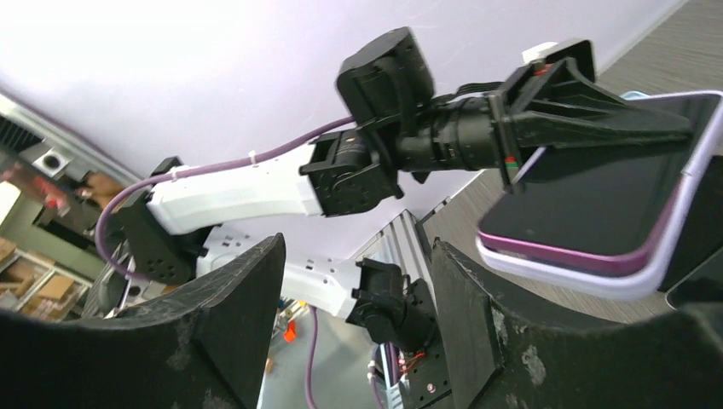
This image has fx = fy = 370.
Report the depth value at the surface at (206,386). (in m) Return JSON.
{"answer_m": 0.078}

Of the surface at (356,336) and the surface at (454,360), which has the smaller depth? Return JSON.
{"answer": "surface at (454,360)"}

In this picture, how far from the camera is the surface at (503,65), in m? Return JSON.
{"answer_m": 0.662}

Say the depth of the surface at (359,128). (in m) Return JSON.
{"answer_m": 0.310}

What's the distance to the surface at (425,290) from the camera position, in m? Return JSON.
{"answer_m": 0.593}

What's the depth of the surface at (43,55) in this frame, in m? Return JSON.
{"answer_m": 0.590}

